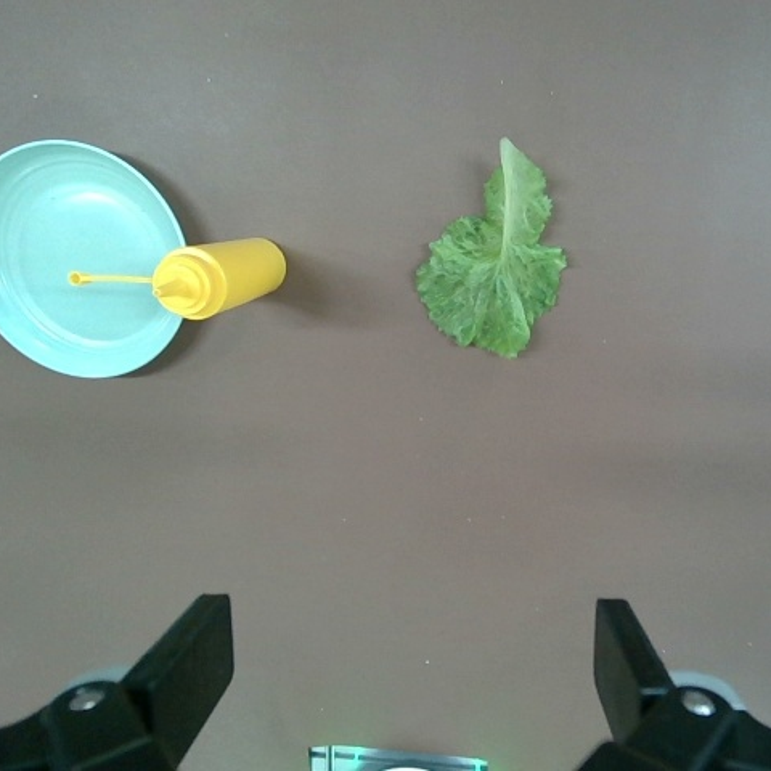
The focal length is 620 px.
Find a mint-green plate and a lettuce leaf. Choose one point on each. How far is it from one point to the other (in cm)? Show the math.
Mint-green plate: pixel (39, 305), depth ≈ 55.3 cm
Lettuce leaf: pixel (497, 265), depth ≈ 51.6 cm
Difference across the image ≈ 41.0 cm
Depth difference = 55.3 − 51.6 = 3.7 cm
Straight-line distance = √(difference across the image² + depth difference²) = √(41.0² + 3.7²) = 41.2 cm
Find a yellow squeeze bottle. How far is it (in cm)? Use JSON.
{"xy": [224, 277], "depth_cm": 41.4}
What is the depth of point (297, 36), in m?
0.490
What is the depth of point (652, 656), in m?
0.120
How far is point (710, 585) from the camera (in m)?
0.604
